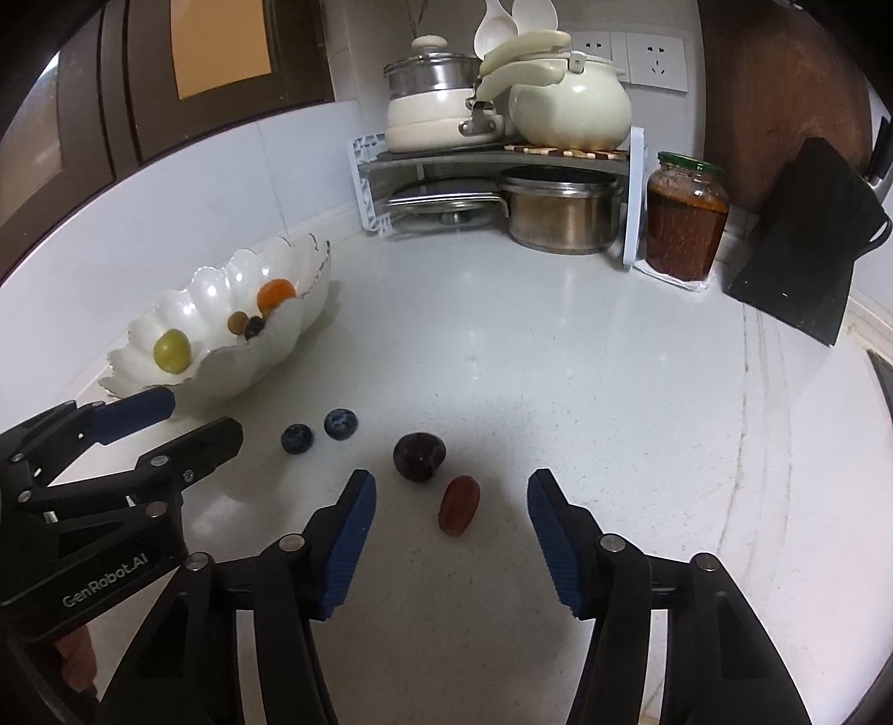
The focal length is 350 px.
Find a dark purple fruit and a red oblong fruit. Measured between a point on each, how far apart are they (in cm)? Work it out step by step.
Dark purple fruit: pixel (419, 454), depth ≈ 17.9 cm
Red oblong fruit: pixel (460, 502), depth ≈ 16.3 cm
Difference in the image plane ≈ 3.0 cm
Depth difference = 17.9 - 16.3 = 1.6 cm
Straight-line distance = sqrt(difference in the image plane^2 + depth difference^2) = sqrt(3.0^2 + 1.6^2) = 3.4 cm
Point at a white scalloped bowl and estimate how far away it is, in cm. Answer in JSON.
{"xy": [227, 363], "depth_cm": 20.4}
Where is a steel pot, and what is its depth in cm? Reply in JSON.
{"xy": [562, 209], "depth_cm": 34.8}
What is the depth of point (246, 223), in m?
0.40
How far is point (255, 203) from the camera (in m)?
0.39
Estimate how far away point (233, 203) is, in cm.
36.3
